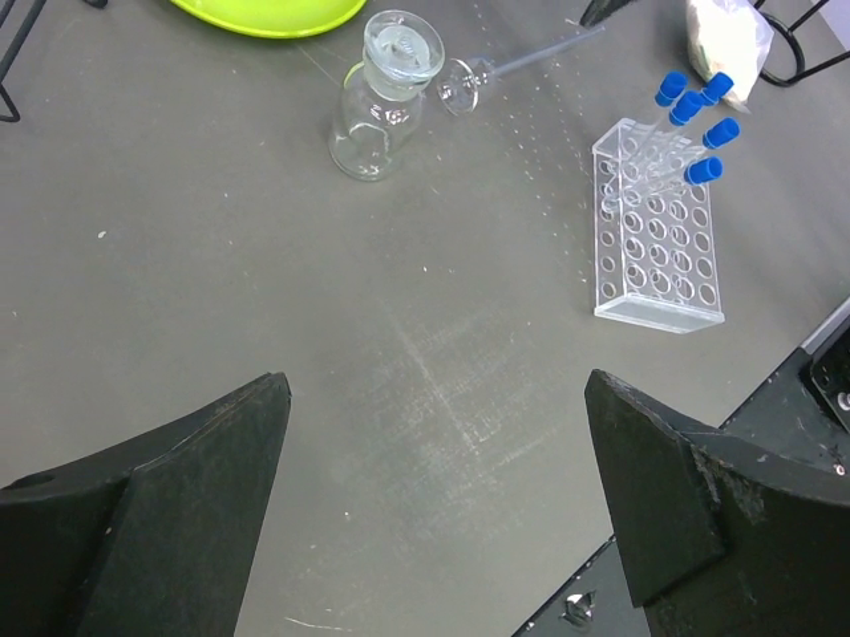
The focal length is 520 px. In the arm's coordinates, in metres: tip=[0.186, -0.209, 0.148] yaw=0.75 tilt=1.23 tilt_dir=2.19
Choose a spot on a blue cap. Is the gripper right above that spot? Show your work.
Blue cap: pixel (721, 133)
Spot straight below the gripper: (352, 436)
Error right in the image ≈ 0.187 m
Error up in the image ≈ 0.167 m
Image right, in the arm's axes = (cos(yaw), sin(yaw)) = (cos(0.75), sin(0.75)) = (0.732, 0.682)
Image up, in the arm's axes = (-sin(yaw), cos(yaw)) = (-0.682, 0.732)
Move = error right * image right + error up * image up = 0.187 * (0.732, 0.682) + 0.167 * (-0.682, 0.732) = (0.023, 0.250) m
Target = tip + move = (0.186, -0.209) + (0.023, 0.250) = (0.209, 0.041) m
Distance to move = sqrt(0.023^2 + 0.250^2) = 0.251 m
Lined up (within 0.02 m)? 0.251 >= 0.02, so no
